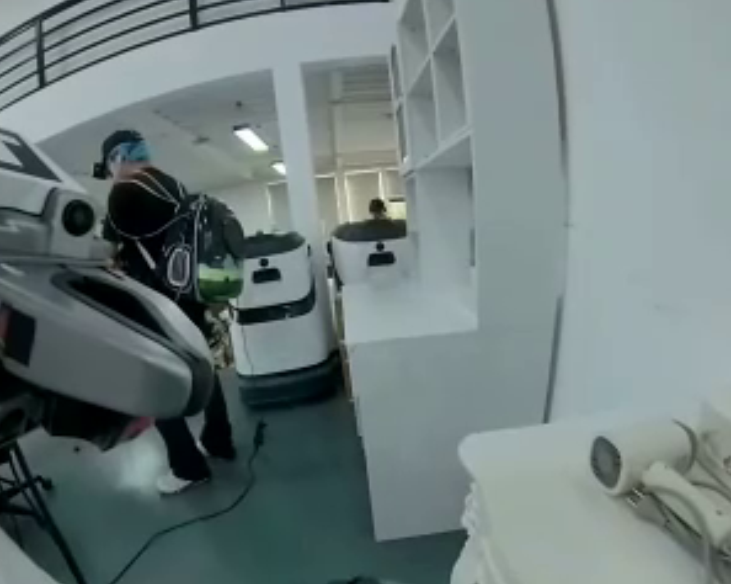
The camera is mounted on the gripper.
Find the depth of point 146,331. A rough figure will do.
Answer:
0.12 m
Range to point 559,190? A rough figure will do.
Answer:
1.00 m
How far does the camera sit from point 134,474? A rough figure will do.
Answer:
1.73 m
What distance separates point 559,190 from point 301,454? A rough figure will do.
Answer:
1.63 m
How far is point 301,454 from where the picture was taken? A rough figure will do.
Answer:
1.79 m
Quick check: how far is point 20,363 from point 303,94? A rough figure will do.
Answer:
3.41 m
